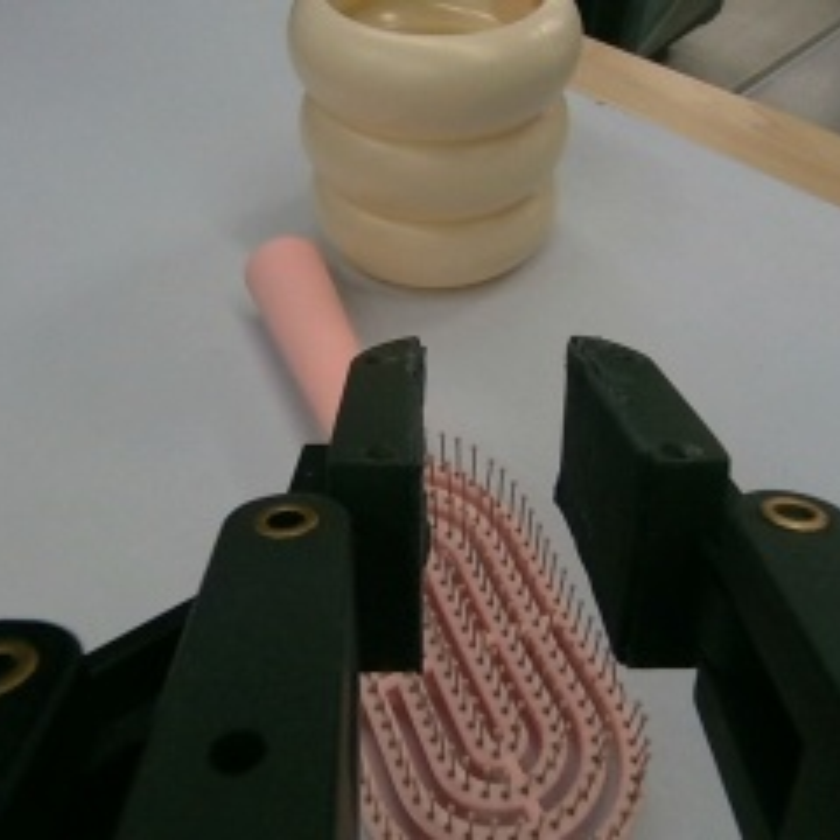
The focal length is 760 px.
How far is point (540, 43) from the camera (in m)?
0.242
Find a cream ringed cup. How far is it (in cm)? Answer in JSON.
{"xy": [435, 131], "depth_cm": 24.9}
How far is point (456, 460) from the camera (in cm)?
25.3
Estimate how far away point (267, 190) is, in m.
0.348
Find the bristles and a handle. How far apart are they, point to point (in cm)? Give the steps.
Bristles: pixel (505, 684), depth ≈ 20.1 cm
Handle: pixel (302, 323), depth ≈ 26.0 cm
Offset across the image ≈ 12.1 cm
Depth offset = 26.0 − 20.1 = 5.9 cm
Total distance = √(offset across the image² + depth offset²) = √(12.1² + 5.9²) = 13.5 cm
